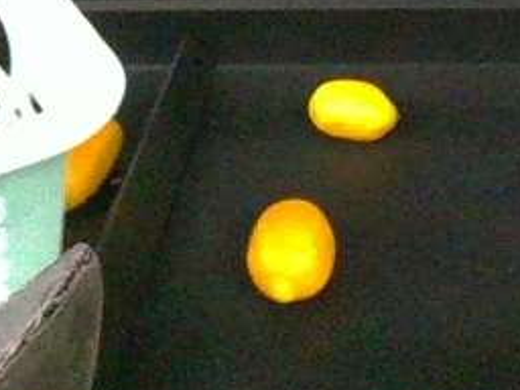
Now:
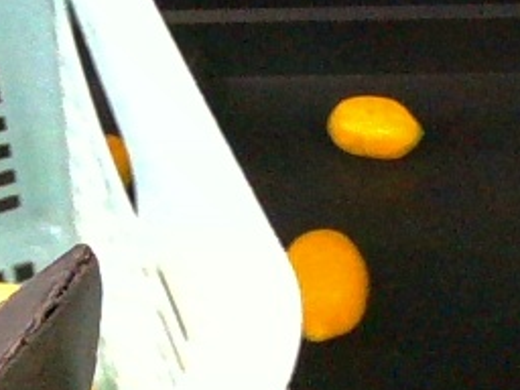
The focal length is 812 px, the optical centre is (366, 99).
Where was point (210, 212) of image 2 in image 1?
moved
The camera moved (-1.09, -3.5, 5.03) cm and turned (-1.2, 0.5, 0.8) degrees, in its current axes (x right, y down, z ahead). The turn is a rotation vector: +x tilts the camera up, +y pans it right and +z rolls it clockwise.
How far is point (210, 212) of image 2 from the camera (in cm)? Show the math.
In image 1: it moved, so can't triangulate
Depth ≈ 17.6 cm
